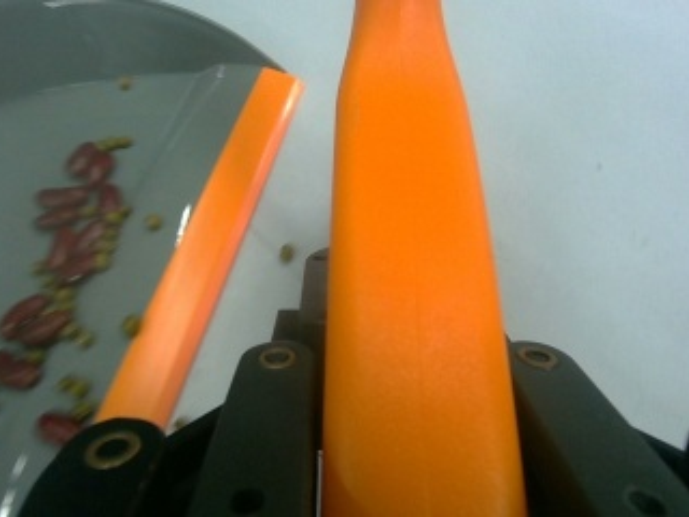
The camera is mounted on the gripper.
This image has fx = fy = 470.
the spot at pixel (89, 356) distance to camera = 0.14 meters
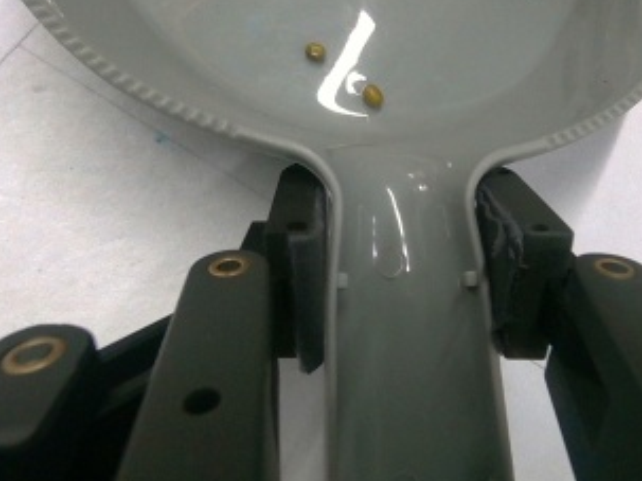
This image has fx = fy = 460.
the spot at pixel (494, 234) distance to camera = 0.08 meters
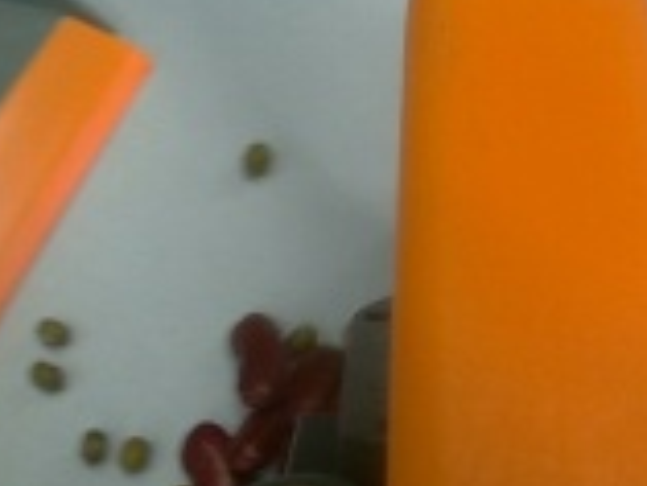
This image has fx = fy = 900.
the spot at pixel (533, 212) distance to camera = 0.08 meters
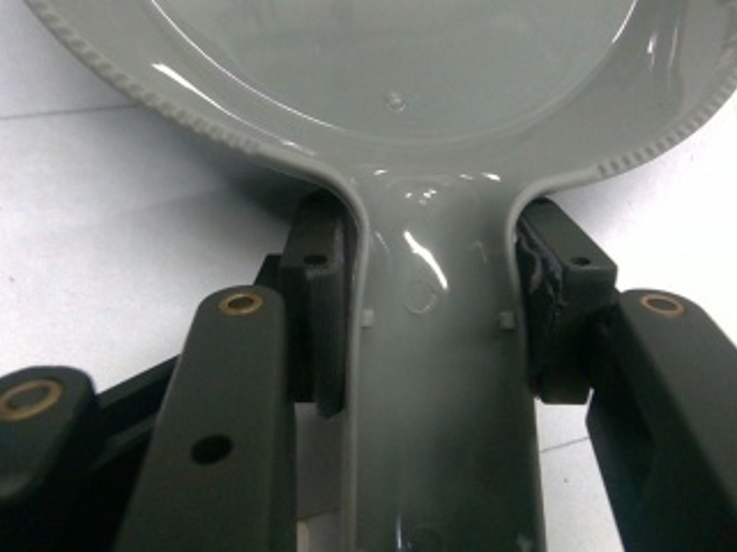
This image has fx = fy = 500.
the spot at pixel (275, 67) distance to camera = 0.12 meters
